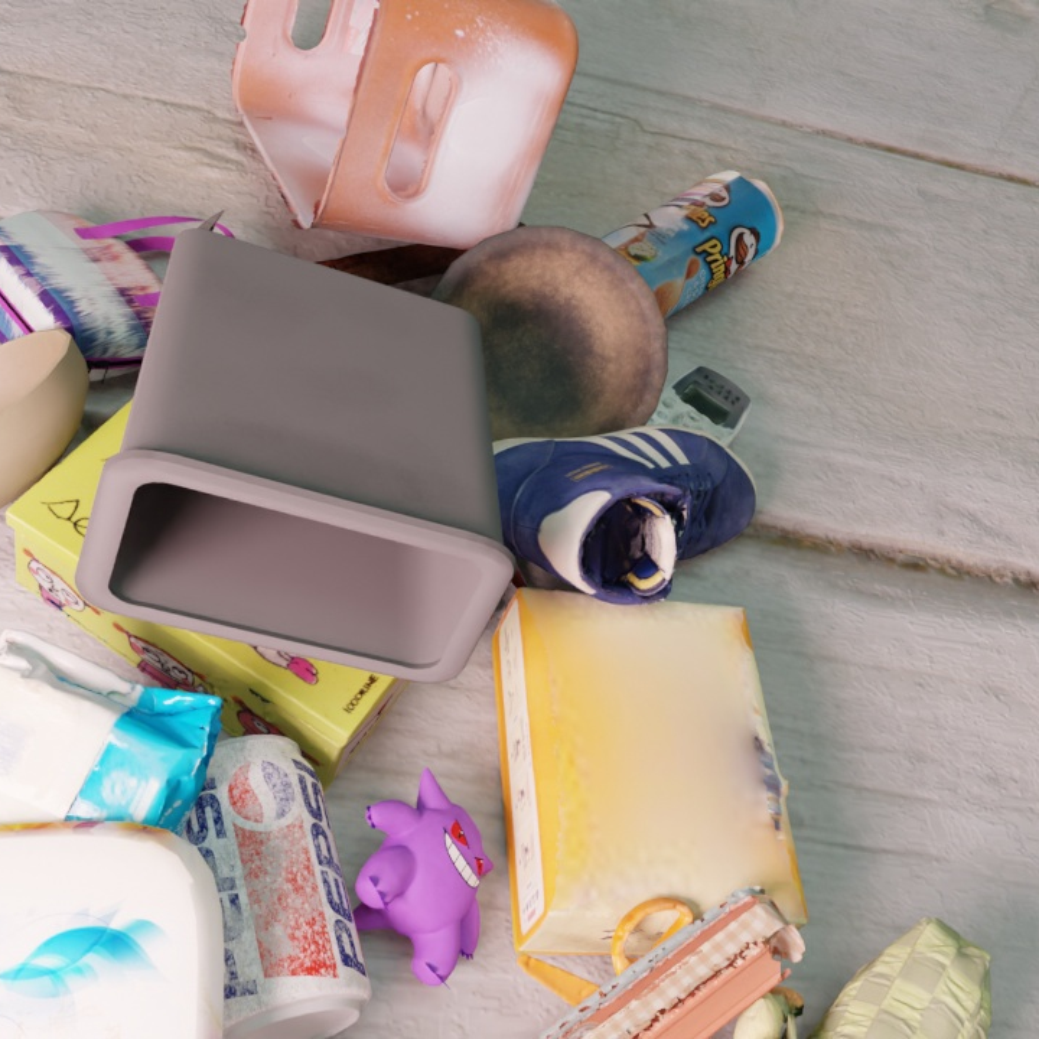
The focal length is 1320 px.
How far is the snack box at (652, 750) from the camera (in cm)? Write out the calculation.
Endpoints: (576, 594), (576, 954)
Real size ≈ 20.0 cm
Size in pixels = 954 − 594 = 360 px
Distance = focal length × real size ÷ size in pixels = 1320 × 20.0 ÷ 360 = 73.3 cm
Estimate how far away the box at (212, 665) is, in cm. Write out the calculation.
Endpoints: (47, 471), (337, 775)
Real size ≈ 23.3 cm
Size in pixels = √((337 − 47)² + (775 − 471)²) = 420 px
Distance = focal length × real size ÷ size in pixels = 1320 × 23.3 ÷ 420 = 73.2 cm
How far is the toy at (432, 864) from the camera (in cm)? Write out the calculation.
Endpoints: (425, 768), (427, 985)
Real size ≈ 11.1 cm
Size in pixels = √((427 − 425)² + (985 − 768)²) = 217 px
Distance = focal length × real size ÷ size in pixels = 1320 × 11.1 ÷ 217 = 67.5 cm
